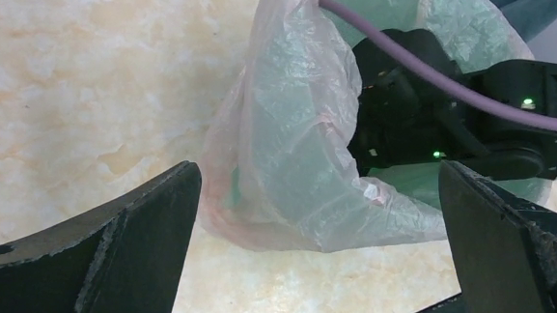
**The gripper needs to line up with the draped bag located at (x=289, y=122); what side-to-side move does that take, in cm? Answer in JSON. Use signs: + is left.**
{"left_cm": 1.7}

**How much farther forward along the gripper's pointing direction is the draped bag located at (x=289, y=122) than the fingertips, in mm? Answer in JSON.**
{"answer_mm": 68}

